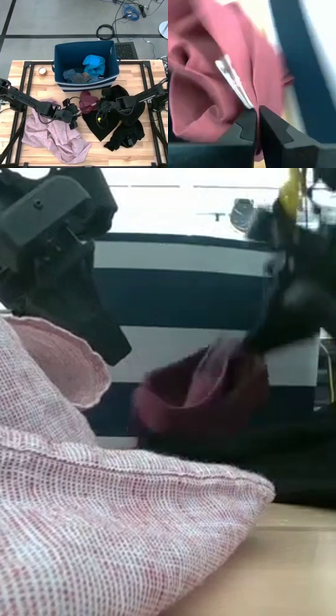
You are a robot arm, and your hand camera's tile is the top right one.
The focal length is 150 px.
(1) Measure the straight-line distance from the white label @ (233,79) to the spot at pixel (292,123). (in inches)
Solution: 6.1 inches
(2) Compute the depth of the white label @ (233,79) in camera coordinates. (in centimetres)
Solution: 9.6 centimetres
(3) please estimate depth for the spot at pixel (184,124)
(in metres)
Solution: 0.096 metres
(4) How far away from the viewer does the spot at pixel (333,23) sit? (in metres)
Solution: 0.154 metres
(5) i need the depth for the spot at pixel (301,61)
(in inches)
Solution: 7.7 inches
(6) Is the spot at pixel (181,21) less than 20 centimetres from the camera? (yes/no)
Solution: Yes
